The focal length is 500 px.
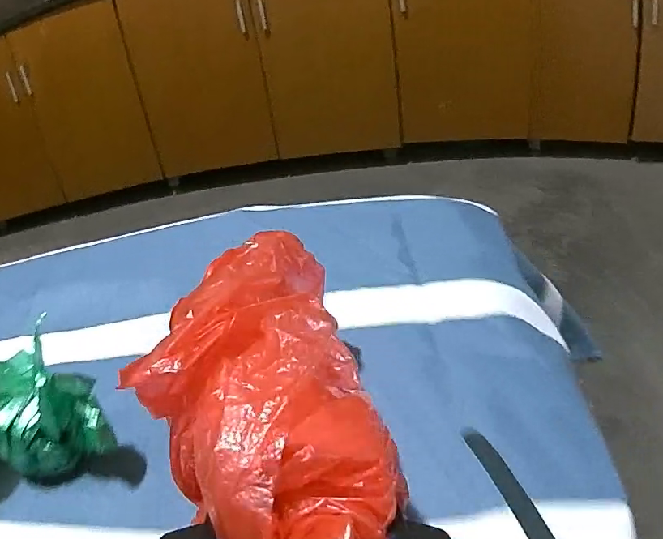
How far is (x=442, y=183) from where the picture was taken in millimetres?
1428

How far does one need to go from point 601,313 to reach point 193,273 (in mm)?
919

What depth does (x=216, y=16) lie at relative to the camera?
49.19 inches

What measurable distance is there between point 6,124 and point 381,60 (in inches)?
46.94

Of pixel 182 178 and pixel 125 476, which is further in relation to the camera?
pixel 182 178

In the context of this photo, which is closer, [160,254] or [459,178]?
[160,254]

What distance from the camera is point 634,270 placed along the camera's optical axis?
1045 mm

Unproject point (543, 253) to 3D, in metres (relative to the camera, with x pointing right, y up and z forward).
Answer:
(0.504, 0.054, 1.124)

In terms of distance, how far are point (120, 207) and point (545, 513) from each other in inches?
65.87

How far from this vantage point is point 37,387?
0.169 metres

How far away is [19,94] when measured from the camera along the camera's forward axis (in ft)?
4.280

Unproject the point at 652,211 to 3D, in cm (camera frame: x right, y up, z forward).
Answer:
(93.8, 21.4, 125.0)

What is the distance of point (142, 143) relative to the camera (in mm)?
1460

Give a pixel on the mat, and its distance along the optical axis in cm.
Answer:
(469,356), 21.5 cm

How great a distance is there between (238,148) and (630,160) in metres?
1.314

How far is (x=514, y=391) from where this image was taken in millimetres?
195

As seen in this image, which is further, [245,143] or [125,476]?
[245,143]

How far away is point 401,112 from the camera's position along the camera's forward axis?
1443mm
